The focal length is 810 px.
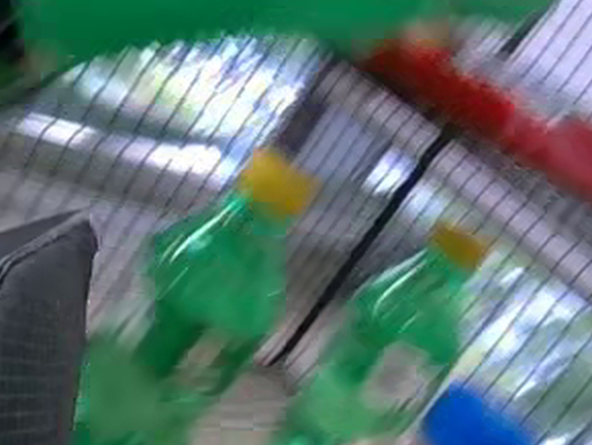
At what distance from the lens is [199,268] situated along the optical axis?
324 millimetres

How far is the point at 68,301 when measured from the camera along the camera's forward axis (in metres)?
0.090

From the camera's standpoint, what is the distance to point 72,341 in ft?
0.306

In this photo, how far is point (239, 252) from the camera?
12.95 inches

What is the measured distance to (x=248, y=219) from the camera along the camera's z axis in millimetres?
328

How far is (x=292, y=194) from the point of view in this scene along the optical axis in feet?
1.108
